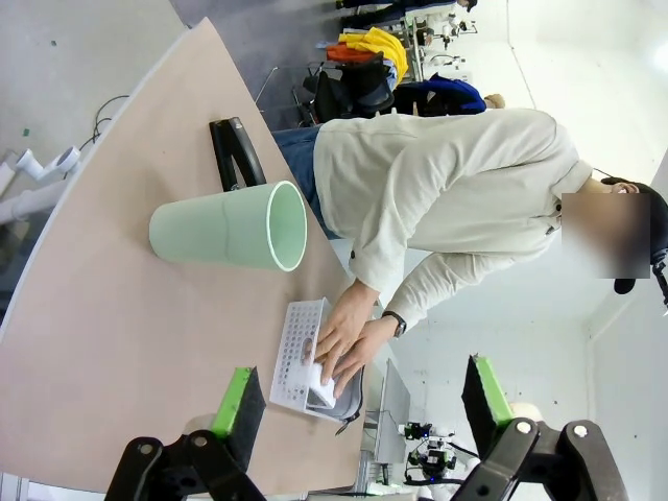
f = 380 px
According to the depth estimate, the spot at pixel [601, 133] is 348cm from the camera.
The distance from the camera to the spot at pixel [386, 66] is 238cm.
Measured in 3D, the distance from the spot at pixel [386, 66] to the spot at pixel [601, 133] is 294cm.
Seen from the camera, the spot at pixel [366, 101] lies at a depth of 252cm.
